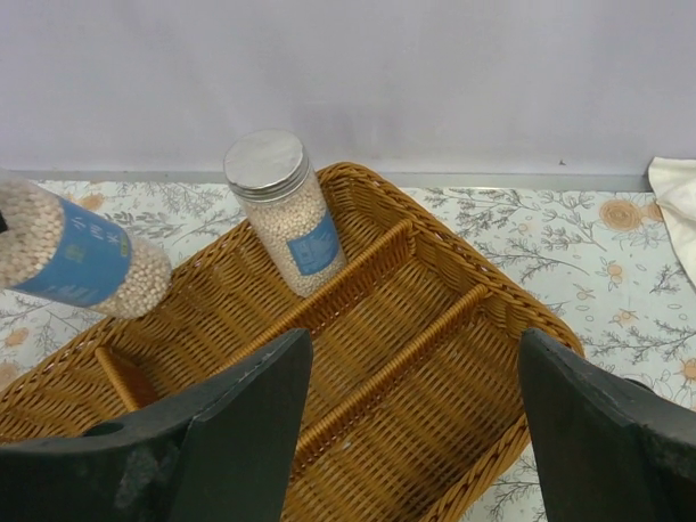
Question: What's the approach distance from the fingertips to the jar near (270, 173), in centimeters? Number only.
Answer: 18.0

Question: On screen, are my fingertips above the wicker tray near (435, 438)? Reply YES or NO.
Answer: YES

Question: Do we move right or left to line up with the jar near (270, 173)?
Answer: left

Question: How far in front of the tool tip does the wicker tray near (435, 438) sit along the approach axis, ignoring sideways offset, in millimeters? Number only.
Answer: 68

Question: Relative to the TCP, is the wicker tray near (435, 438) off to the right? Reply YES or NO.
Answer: YES

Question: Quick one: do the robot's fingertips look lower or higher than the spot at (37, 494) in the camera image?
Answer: higher

